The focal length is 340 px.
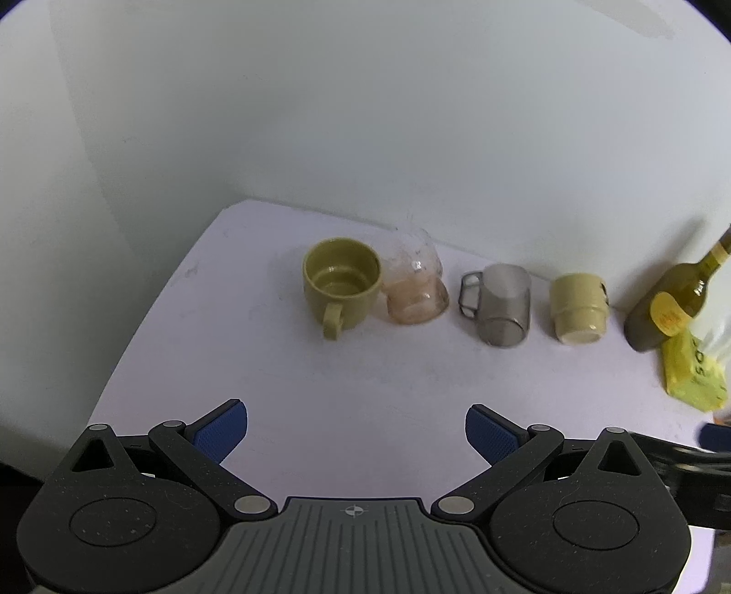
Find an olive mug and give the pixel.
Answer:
(341, 286)

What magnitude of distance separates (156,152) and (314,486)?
55.0 centimetres

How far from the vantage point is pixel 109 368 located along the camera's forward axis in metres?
0.70

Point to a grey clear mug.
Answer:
(503, 304)

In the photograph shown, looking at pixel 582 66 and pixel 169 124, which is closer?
pixel 582 66

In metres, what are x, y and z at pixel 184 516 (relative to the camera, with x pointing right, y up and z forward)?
(-0.033, -0.038, 0.050)

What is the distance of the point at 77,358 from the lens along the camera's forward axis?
1.905 feet

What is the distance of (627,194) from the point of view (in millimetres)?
323

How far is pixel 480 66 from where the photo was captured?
0.900 ft

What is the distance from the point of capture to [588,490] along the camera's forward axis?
0.177 ft

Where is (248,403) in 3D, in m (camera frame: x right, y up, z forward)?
(-0.112, -0.090, 0.322)

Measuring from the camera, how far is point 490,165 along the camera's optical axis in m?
0.37

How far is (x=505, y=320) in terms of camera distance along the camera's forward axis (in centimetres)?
35.3

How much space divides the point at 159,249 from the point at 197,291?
0.38 meters

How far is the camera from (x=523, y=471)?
67mm

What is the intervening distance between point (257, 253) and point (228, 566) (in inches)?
16.64

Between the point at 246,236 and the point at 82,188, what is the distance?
0.42 m

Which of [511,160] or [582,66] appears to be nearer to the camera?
[582,66]

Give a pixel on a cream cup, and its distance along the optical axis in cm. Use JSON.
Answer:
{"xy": [578, 309], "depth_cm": 35.3}

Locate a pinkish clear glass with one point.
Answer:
(414, 293)

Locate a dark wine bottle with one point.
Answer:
[672, 302]

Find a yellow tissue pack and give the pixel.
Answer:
(695, 375)

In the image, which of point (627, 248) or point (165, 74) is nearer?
point (165, 74)
